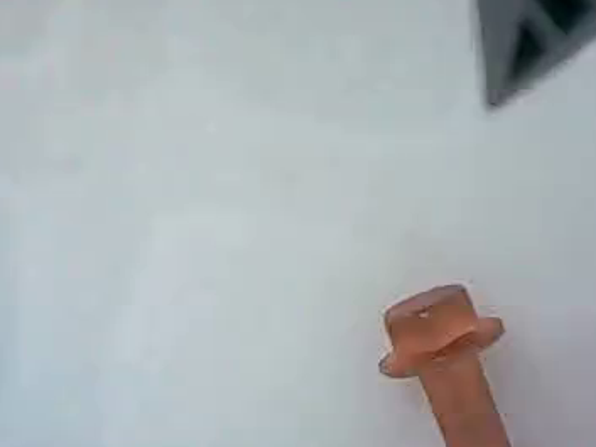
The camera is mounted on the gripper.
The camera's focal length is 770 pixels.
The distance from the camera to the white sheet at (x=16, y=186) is 0.253 m.
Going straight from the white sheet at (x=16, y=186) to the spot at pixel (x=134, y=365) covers 0.074 m.
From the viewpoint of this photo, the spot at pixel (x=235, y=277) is 0.264 m away.
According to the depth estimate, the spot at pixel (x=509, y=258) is 0.278 m from the camera.
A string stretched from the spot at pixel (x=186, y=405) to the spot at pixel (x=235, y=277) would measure 0.047 m.
